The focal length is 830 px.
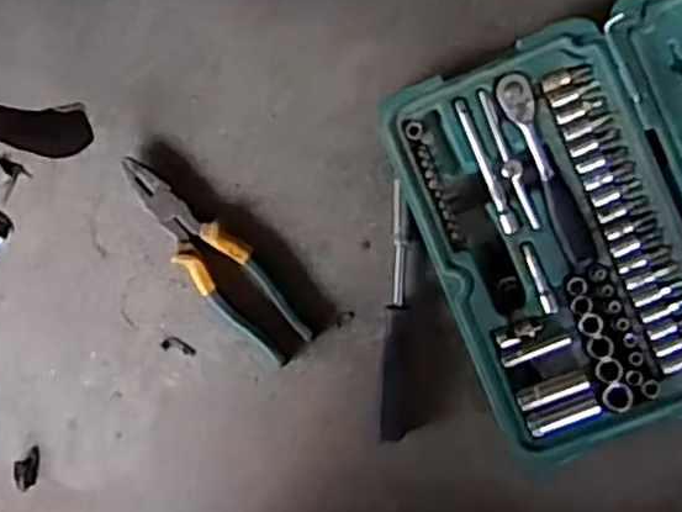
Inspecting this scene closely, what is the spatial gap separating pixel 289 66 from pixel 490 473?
1.141 feet

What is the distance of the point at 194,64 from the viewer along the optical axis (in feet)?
2.131

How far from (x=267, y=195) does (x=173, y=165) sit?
77mm

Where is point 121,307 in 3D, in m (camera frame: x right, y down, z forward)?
(-0.174, 0.041, 0.655)

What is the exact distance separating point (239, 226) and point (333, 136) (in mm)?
100

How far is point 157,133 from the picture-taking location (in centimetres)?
64.2

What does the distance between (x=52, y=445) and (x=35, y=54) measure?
315 millimetres

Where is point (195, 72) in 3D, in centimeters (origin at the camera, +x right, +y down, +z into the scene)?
(-11.5, -14.5, 64.9)

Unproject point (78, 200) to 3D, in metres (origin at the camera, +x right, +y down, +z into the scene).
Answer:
(-0.208, -0.044, 0.652)

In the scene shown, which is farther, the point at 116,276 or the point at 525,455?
the point at 116,276

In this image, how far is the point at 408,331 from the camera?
24.35 inches

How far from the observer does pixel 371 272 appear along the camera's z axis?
0.635 m

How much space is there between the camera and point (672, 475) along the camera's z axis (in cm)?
60.8

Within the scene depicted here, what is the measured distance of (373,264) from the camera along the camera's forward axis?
2.083 ft

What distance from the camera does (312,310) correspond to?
631mm

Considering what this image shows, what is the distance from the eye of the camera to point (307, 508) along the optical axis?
0.642 meters

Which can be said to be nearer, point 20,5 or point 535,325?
point 535,325

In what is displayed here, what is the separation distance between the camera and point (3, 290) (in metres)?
0.660

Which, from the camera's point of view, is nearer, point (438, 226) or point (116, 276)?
point (438, 226)

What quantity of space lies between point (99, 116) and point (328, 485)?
0.340 metres

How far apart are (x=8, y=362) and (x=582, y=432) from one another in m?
0.449
